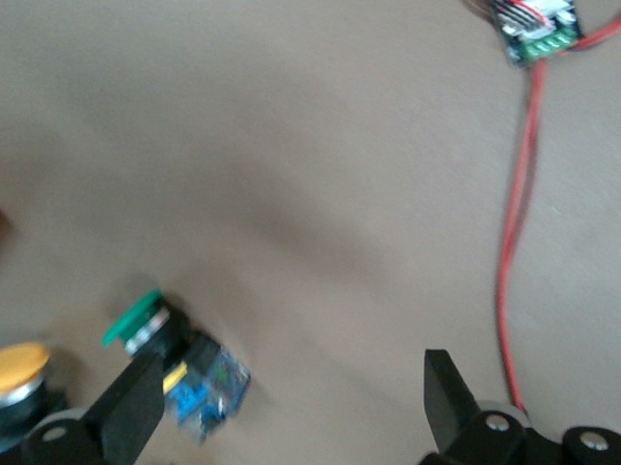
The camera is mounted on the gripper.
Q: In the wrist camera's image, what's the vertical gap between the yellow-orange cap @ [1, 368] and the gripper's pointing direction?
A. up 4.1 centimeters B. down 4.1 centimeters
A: B
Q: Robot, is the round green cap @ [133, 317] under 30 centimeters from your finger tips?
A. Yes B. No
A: A
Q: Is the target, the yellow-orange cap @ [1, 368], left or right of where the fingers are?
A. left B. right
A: A
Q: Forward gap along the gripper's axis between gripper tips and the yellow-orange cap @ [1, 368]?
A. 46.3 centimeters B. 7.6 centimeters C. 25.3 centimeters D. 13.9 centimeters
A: B
